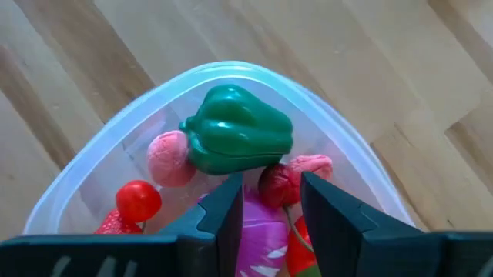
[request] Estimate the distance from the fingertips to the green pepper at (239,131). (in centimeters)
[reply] 3 cm
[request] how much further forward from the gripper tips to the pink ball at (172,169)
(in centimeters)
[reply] 3 cm
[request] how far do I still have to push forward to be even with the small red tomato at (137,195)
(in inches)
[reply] 1 in
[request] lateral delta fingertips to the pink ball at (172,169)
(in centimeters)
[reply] left by 5 cm
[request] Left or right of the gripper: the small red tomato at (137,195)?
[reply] left
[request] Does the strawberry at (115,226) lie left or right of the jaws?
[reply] left
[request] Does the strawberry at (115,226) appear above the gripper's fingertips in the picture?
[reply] no
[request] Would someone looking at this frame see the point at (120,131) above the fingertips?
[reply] yes
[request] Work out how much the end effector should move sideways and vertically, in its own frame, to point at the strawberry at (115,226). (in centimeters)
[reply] left by 9 cm, down by 4 cm
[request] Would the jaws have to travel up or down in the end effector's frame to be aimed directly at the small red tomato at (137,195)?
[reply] down
